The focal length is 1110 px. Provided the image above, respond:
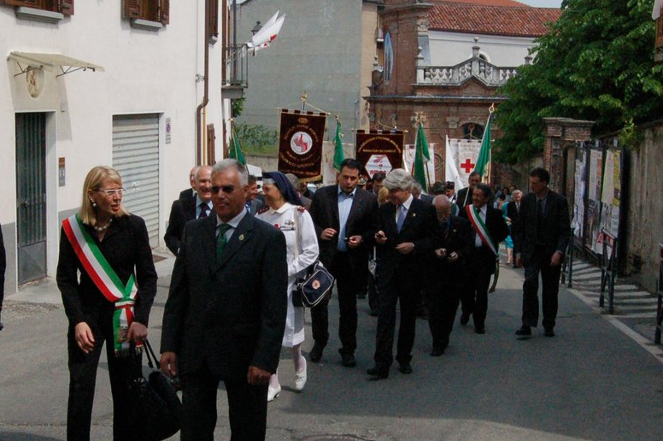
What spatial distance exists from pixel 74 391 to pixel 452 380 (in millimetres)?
4664

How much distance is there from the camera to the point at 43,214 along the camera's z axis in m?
15.9

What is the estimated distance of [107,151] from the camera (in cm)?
1785

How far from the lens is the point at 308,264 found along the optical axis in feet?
29.4

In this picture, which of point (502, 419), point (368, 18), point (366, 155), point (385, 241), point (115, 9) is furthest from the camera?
point (368, 18)

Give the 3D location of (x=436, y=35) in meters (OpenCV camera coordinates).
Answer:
(5.98, -10.60, 63.71)

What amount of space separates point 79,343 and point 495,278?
34.0ft

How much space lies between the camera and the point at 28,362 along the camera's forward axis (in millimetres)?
9686

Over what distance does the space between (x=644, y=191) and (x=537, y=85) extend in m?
13.7

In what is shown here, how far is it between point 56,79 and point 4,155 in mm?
1992

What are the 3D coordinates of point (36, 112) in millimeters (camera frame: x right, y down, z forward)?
(-4149, -1518, 15437)

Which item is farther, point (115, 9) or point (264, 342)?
point (115, 9)

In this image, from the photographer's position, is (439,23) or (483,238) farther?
(439,23)

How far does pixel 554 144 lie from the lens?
2967 centimetres

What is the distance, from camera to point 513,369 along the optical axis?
10522 millimetres

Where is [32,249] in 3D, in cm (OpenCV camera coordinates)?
(-420, 40, 1546)

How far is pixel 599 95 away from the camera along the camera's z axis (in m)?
31.9

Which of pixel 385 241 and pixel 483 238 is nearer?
pixel 385 241

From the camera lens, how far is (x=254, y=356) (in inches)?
213

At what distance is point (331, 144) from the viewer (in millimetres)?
64405

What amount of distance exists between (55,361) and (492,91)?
4750 centimetres

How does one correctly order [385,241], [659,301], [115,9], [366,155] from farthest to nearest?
1. [366,155]
2. [115,9]
3. [659,301]
4. [385,241]

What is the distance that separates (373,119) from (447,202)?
162 feet
